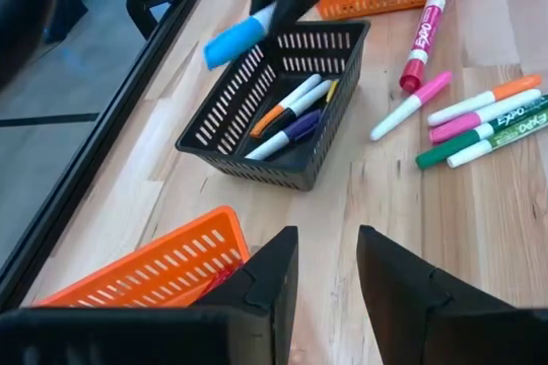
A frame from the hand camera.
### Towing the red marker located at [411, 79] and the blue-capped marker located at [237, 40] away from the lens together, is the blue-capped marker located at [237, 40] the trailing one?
Yes

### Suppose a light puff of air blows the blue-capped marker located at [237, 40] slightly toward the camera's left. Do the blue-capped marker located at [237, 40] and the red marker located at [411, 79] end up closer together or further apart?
Further apart

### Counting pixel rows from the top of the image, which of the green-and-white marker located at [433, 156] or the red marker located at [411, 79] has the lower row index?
The red marker

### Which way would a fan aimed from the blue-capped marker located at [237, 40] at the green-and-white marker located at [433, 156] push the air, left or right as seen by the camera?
Right

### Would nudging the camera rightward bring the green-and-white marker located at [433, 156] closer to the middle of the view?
Yes

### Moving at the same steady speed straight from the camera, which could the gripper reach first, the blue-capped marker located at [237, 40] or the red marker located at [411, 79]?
The blue-capped marker

